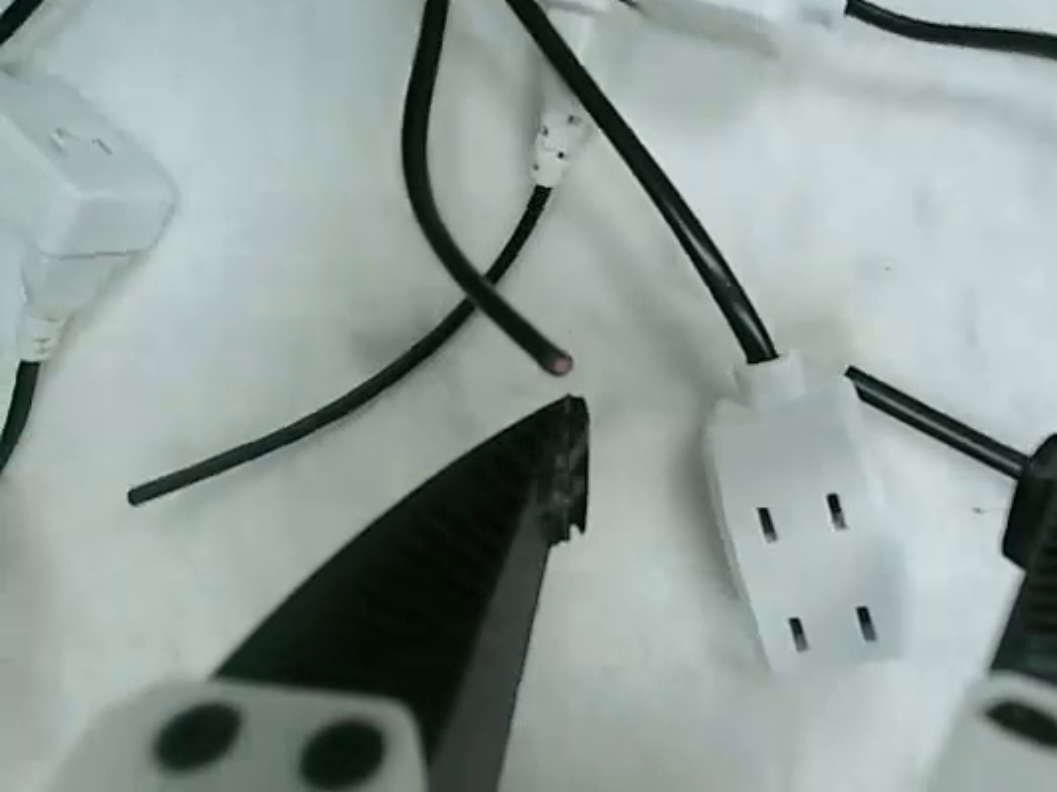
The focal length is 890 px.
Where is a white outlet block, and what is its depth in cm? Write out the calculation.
Location: (809, 561)
Endpoints: (764, 361), (842, 666)
Size in pixels = sqrt((842 - 764)^2 + (666 - 361)^2) = 315 px
True size: about 5.8 cm
Depth = focal length * true size / size in pixels = 890 * 5.8 / 315 = 16.4 cm
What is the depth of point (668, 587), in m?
0.19
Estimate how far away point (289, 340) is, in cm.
23.0
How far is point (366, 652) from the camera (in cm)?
8.4
